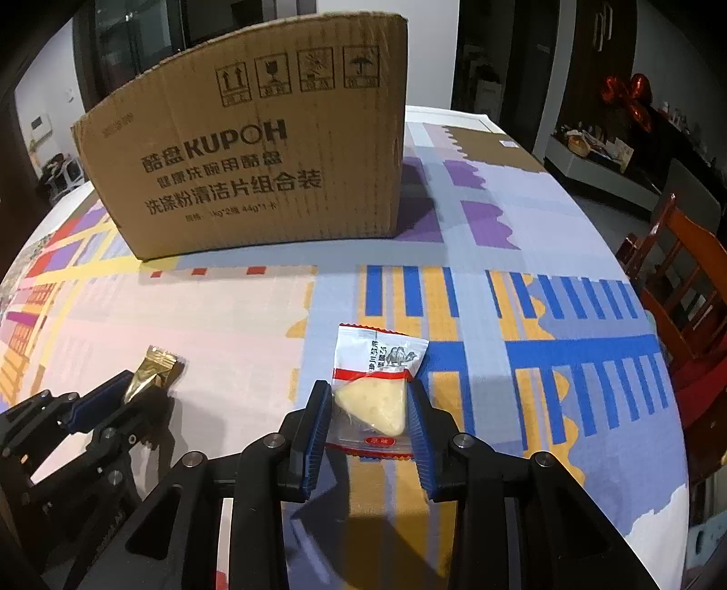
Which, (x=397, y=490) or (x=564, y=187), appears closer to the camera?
(x=397, y=490)

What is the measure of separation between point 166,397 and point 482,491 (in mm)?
160

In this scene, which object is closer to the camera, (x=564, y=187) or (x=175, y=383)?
(x=175, y=383)

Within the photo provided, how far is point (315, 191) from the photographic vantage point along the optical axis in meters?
0.16

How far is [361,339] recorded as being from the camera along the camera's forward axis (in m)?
0.12

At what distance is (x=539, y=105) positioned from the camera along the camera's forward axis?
64.13 inches

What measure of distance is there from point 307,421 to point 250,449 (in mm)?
21

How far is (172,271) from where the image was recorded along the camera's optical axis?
184 mm

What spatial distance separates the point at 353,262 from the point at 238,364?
9.6cm

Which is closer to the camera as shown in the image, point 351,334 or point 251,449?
point 251,449

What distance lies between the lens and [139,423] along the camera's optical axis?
93 millimetres

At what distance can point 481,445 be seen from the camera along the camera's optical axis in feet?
0.23

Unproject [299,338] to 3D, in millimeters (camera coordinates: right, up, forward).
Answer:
(-37, -14, 149)

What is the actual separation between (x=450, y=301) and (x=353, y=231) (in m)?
0.08

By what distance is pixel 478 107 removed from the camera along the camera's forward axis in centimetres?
239.5

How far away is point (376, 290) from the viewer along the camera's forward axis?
0.17 meters

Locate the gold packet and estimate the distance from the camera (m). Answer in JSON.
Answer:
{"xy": [157, 363], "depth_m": 0.130}

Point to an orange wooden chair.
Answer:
[682, 291]

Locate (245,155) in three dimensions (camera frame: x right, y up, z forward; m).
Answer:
(-0.069, 0.089, 0.130)
